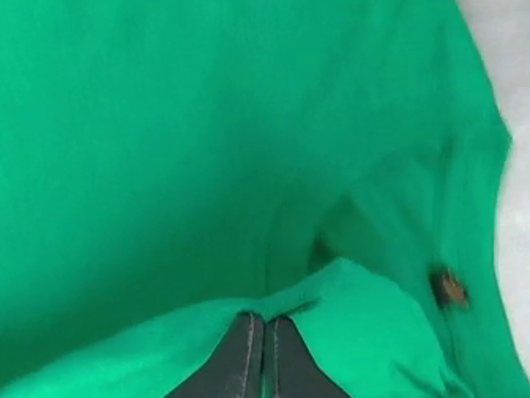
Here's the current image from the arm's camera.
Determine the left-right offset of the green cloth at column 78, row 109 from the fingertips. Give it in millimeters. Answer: Left: 81 mm.
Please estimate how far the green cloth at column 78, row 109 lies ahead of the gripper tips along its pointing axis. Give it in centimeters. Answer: 13 cm.
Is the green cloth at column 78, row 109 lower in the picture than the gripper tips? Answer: No.
